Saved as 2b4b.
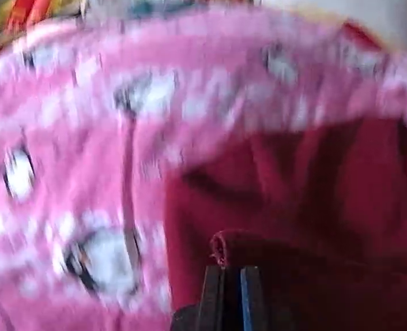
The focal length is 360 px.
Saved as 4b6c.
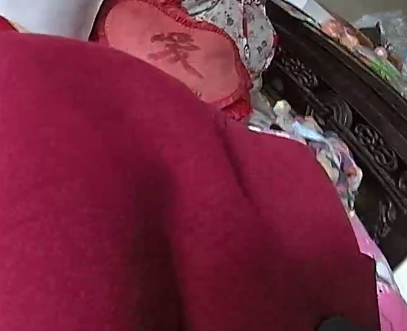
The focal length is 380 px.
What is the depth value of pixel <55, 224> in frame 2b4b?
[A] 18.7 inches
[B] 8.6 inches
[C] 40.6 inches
[B] 8.6 inches
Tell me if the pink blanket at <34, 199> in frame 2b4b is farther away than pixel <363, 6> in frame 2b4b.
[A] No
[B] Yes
[A] No
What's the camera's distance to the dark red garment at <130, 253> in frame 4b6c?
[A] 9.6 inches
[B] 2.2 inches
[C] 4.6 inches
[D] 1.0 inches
[C] 4.6 inches
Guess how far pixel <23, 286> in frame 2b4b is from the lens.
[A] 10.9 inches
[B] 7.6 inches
[B] 7.6 inches
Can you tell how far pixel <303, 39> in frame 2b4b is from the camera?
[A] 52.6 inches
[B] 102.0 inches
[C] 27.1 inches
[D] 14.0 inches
[D] 14.0 inches
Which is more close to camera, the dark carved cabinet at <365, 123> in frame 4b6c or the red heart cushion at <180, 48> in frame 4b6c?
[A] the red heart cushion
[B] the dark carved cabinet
[A] the red heart cushion
